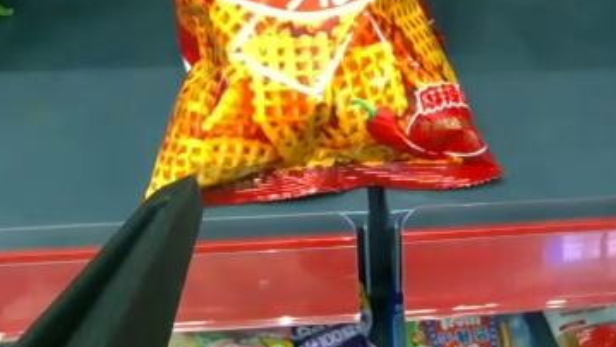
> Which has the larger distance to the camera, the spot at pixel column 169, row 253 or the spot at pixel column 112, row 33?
the spot at pixel column 112, row 33
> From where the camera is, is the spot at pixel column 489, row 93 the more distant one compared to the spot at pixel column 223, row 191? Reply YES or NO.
YES
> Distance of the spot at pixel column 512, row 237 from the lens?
22.1 centimetres
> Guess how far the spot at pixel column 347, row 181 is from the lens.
23.9 centimetres
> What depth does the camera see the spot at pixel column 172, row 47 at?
36.4 centimetres
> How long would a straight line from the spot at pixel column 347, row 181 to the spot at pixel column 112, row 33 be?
21.7 centimetres
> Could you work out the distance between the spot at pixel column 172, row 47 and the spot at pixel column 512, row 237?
23.9 centimetres
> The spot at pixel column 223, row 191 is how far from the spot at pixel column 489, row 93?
15.0 centimetres
